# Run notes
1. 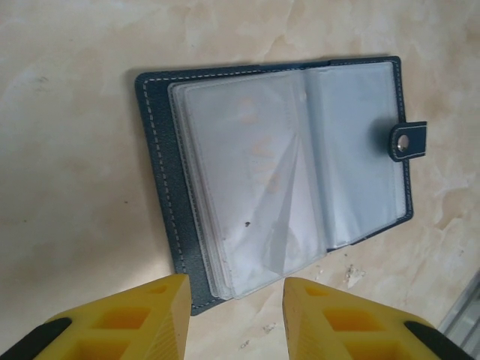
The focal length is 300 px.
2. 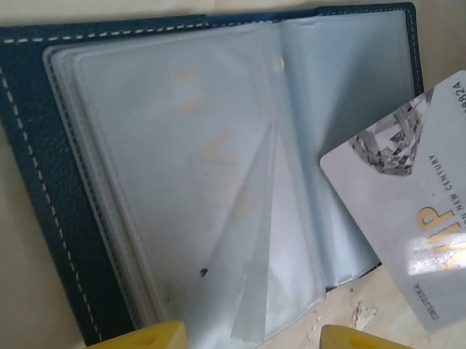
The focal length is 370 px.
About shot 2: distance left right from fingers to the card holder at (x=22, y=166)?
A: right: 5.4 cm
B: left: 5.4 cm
B: left: 5.4 cm

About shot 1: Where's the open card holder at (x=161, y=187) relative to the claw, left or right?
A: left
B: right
A: left

